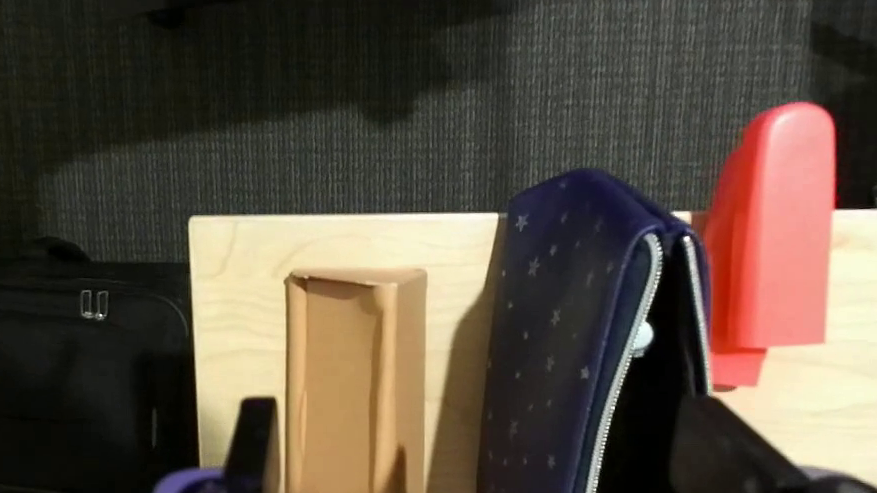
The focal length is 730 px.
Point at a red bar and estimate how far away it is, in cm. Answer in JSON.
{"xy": [789, 243], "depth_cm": 31.9}
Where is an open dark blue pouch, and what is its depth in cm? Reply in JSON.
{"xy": [549, 392], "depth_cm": 27.4}
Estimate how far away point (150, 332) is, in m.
0.899
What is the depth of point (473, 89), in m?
1.061
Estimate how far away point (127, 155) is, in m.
1.090
